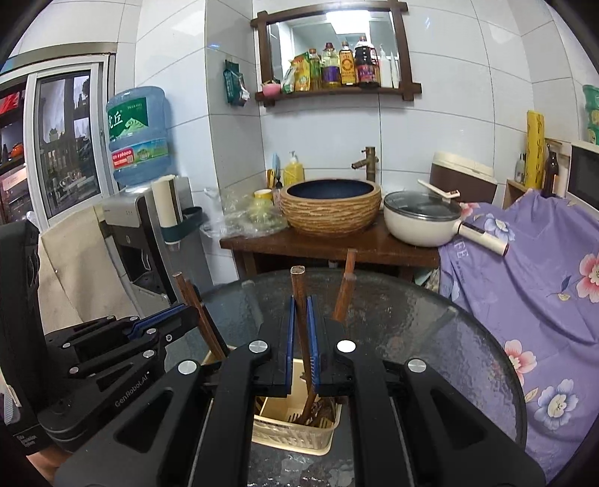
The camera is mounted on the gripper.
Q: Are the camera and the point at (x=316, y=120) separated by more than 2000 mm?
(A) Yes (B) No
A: B
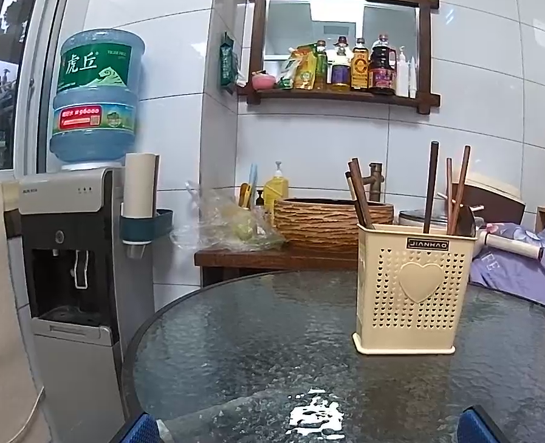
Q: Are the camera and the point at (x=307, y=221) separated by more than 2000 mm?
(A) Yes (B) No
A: B
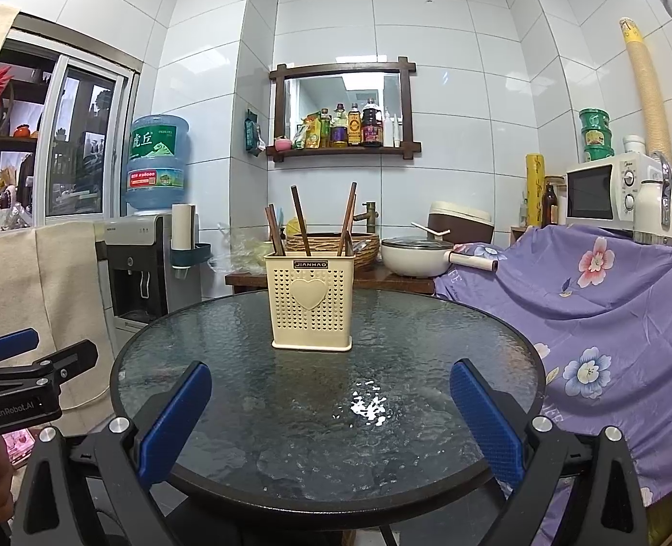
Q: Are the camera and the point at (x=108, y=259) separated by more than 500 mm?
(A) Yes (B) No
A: A
